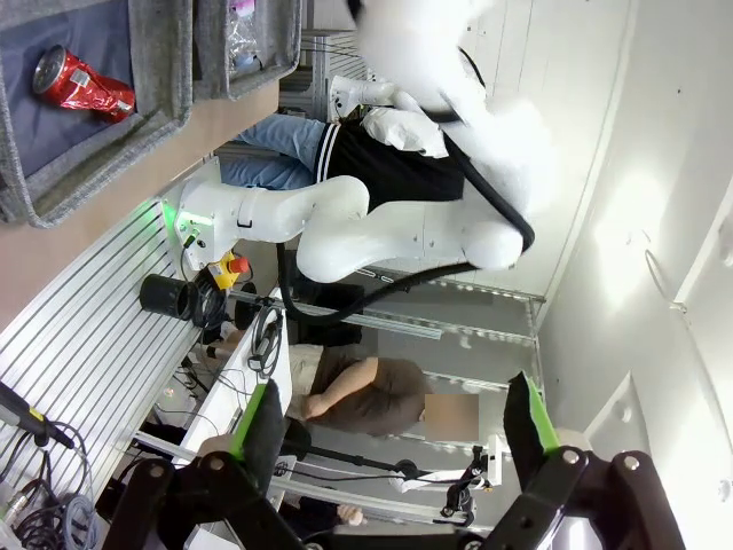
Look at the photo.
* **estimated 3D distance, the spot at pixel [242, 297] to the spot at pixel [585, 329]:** 2.72 m
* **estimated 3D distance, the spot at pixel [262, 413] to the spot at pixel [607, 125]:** 3.72 m
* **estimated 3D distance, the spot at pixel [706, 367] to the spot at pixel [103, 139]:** 2.19 m
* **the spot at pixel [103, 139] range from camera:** 0.40 m
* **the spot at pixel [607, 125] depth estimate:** 2.92 m
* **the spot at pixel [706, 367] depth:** 1.41 m
